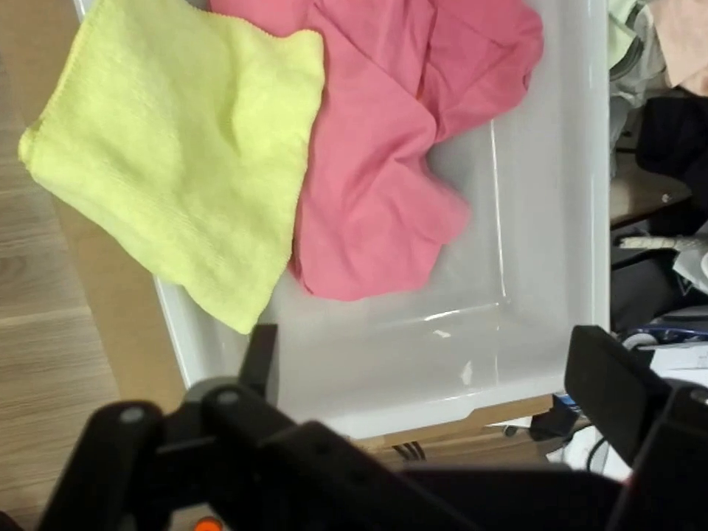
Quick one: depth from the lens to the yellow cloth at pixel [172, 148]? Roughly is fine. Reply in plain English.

The yellow cloth at pixel [172, 148] sits 27 cm from the camera.

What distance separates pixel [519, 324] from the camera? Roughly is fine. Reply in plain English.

The depth of pixel [519, 324] is 41 cm.

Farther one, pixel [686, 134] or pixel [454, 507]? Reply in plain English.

Checking pixel [686, 134] against pixel [454, 507], the farther from the camera turns out to be pixel [686, 134].

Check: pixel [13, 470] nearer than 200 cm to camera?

Yes

